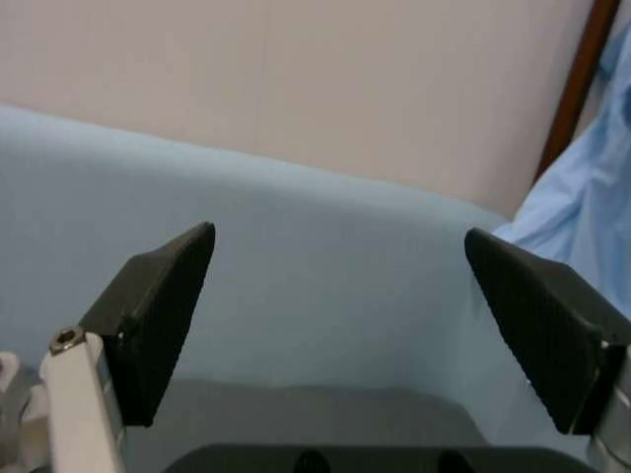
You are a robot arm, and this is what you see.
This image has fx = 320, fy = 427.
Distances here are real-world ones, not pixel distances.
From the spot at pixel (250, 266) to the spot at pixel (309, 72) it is 33.6 centimeters.
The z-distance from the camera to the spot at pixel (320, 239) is 71.0 centimeters.
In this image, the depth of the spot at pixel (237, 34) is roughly 63.3 centimeters.
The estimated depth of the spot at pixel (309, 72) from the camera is 68.2 centimeters.
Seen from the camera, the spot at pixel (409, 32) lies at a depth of 67.4 centimeters.
